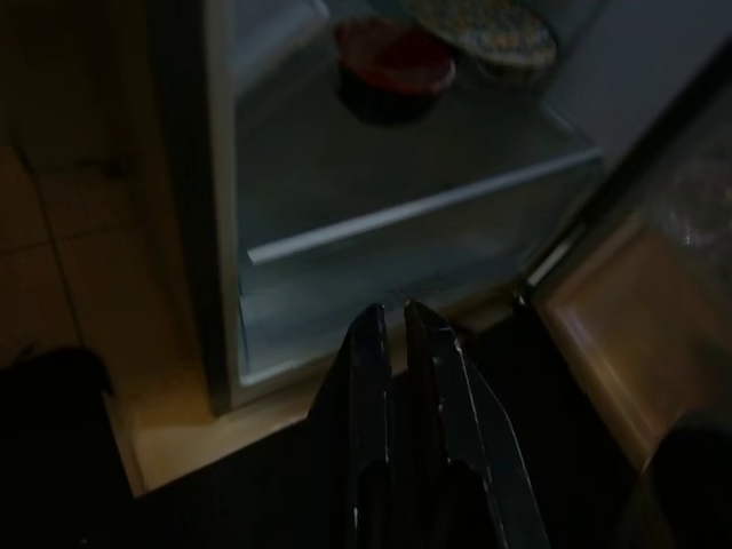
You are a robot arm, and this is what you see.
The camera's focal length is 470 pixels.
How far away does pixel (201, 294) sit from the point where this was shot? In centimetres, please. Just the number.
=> 32.7
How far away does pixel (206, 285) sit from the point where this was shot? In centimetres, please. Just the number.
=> 32.1
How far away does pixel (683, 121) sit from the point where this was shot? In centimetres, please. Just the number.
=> 46.1
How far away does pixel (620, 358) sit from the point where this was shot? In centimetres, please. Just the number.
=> 59.9
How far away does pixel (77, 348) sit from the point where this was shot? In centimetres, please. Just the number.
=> 57.1
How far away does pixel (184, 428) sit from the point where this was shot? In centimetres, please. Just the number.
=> 54.2
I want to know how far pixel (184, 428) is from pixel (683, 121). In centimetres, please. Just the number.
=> 63.3
